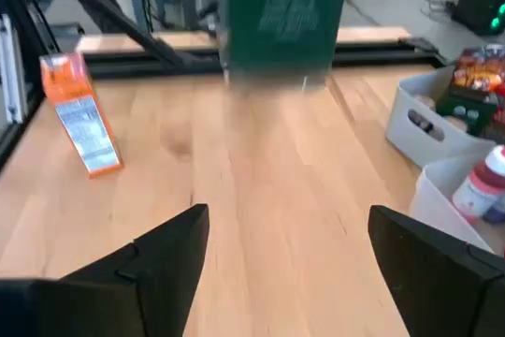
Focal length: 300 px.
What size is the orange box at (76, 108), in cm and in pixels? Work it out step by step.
True span ≈ 13.8 cm
Edges: (56, 54), (101, 172)
Span in pixels = sqrt((101 - 56)^2 + (172 - 54)^2) = 126 px
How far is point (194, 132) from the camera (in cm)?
44.0
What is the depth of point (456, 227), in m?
0.278
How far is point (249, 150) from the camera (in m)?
0.418
